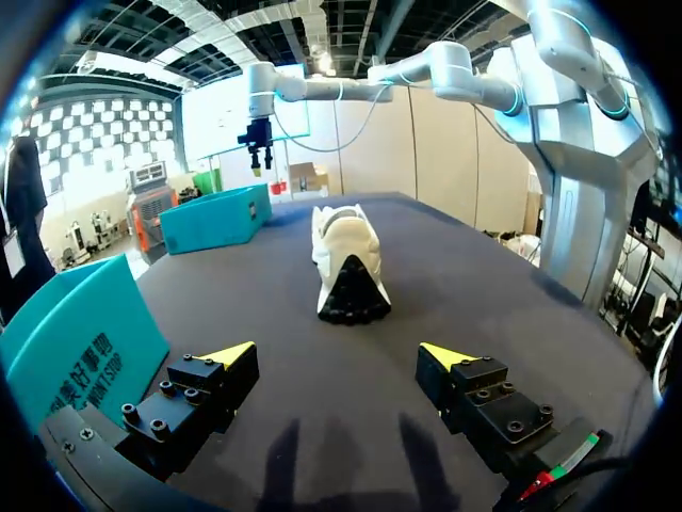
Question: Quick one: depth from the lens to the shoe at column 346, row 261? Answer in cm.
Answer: It's about 23.9 centimetres away.

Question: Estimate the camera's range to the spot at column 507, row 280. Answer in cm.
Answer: The depth is 30.7 centimetres.

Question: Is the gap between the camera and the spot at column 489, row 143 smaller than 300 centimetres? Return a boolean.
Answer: true

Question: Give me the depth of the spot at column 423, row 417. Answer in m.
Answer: Somewhere near 0.143 metres.

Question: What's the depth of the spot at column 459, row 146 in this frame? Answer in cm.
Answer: Around 201.5 centimetres.

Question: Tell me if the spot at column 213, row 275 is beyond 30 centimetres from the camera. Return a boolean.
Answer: true

